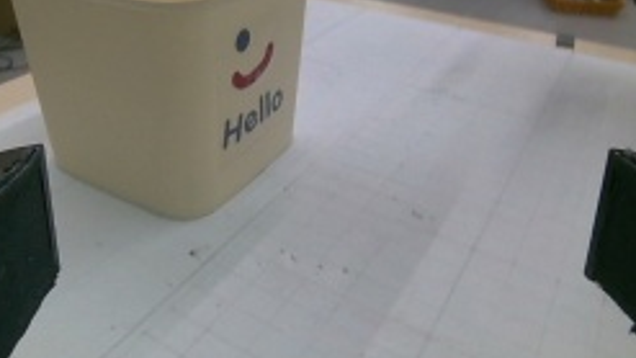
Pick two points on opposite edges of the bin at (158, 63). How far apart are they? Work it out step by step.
Real size ≈ 17.8 cm
Opposite edges: (27, 55), (295, 86)
Size in the image = √((295 - 27)² + (86 - 55)²) = 270 px
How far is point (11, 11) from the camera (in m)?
2.18
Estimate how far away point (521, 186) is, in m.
0.40
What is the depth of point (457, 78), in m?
0.57
